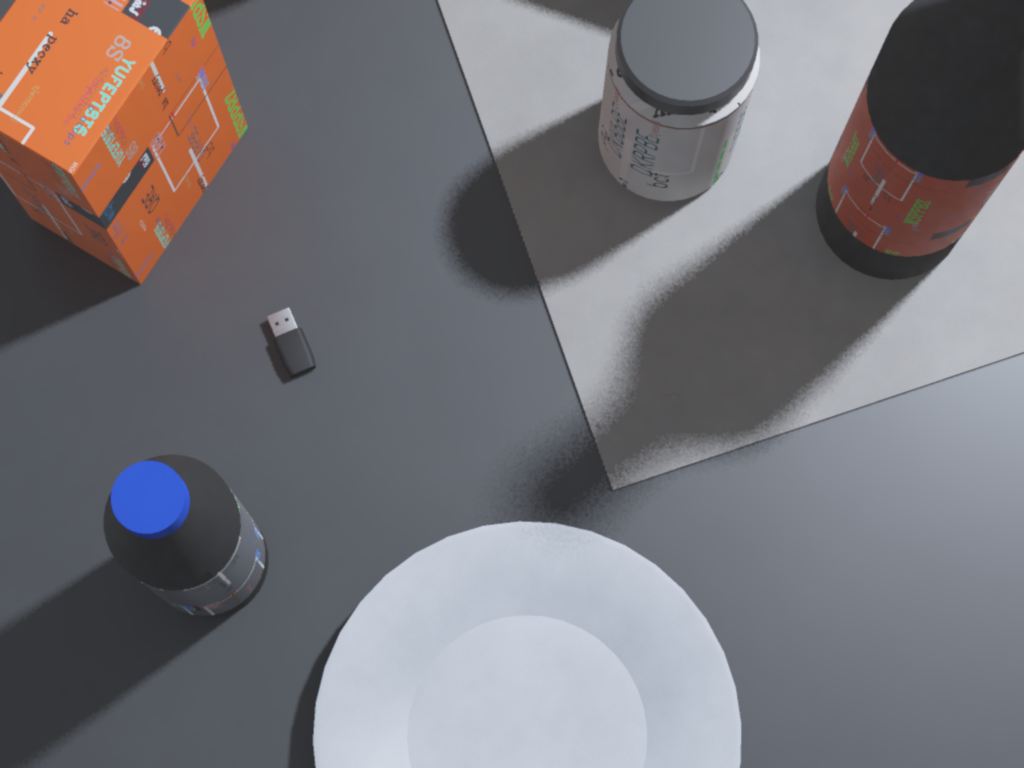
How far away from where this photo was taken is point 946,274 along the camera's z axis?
1.011 meters

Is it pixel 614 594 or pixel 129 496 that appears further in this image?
pixel 614 594

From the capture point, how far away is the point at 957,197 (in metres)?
0.886

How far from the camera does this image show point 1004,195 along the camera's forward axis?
1.021m

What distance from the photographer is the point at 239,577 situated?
91.3 centimetres

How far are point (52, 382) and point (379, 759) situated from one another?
251 millimetres

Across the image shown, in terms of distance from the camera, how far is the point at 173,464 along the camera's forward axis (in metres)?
0.849

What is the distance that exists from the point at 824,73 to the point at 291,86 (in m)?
0.277

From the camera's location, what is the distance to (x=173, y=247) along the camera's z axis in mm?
1016

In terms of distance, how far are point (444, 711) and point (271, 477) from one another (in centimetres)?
14.4

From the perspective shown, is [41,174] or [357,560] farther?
[357,560]

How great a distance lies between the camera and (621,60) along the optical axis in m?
0.899

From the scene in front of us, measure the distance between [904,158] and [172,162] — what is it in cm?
34.6

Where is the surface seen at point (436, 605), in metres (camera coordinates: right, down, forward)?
(-0.036, 0.107, 0.961)

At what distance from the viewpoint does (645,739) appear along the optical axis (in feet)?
3.129

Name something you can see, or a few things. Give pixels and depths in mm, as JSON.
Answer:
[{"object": "jar", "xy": [676, 93], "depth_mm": 894}, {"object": "plug", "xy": [291, 344], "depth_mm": 995}]

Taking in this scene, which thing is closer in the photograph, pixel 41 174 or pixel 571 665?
pixel 41 174

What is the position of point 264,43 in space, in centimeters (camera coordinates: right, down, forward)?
(-12.9, -17.8, 104.2)
